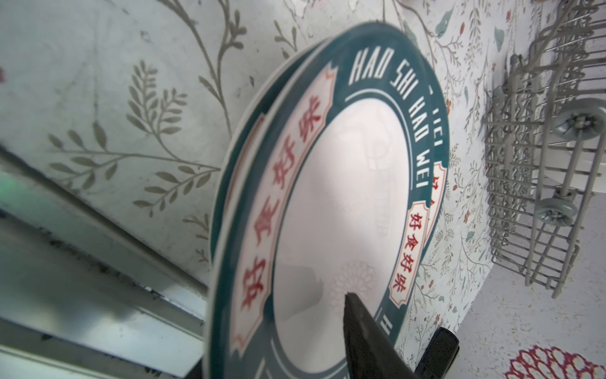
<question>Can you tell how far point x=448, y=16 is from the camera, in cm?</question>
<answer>I'd say 17.6 centimeters.</answer>
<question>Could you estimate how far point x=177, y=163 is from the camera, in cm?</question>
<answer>Looks like 9.3 centimeters.</answer>
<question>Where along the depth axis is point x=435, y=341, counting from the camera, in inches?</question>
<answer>Roughly 13.6 inches from the viewpoint.</answer>
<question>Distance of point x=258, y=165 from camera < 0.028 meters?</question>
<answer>No</answer>
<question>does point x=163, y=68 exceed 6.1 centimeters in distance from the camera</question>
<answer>Yes</answer>
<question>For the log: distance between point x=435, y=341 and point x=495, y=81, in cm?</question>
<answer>36.7 centimeters or so.</answer>
